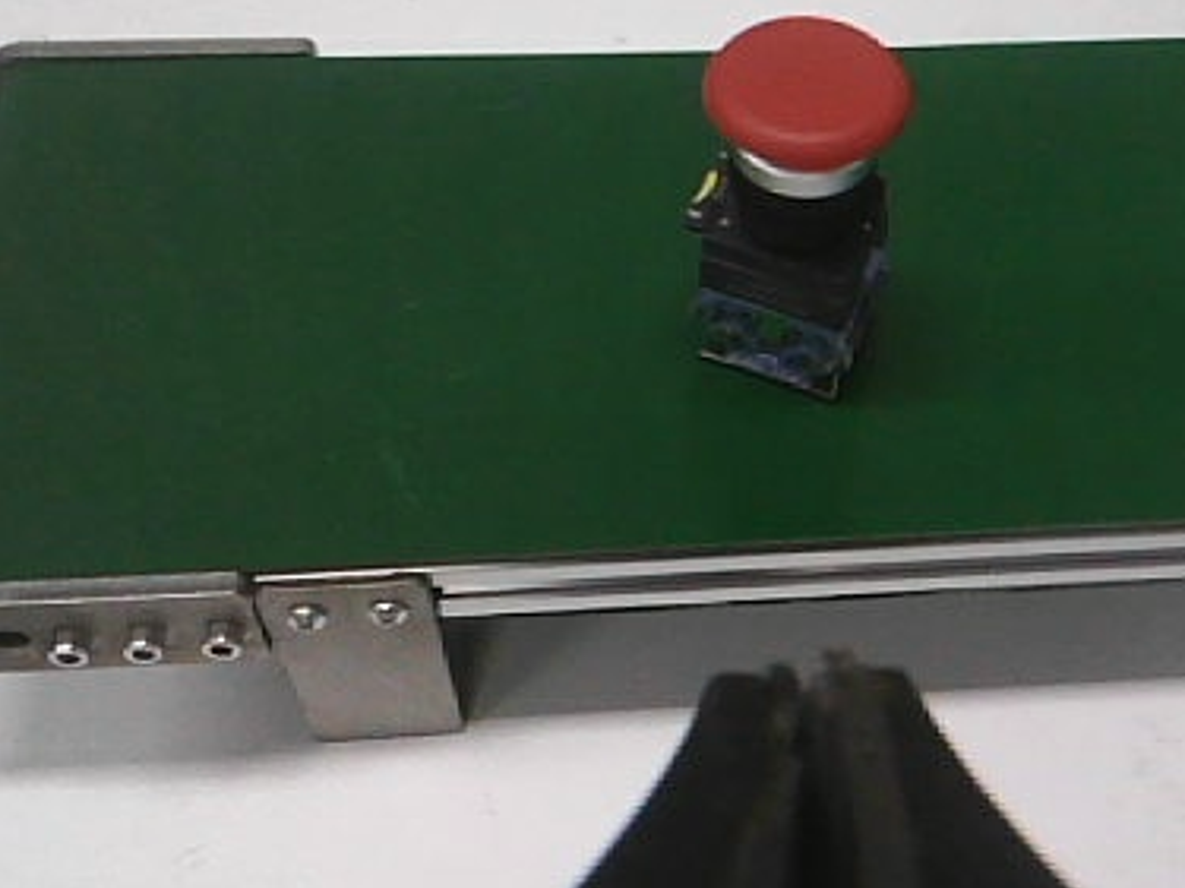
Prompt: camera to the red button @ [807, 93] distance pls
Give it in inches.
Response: 11.1 inches

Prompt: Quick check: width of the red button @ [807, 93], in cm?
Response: 3.6 centimetres

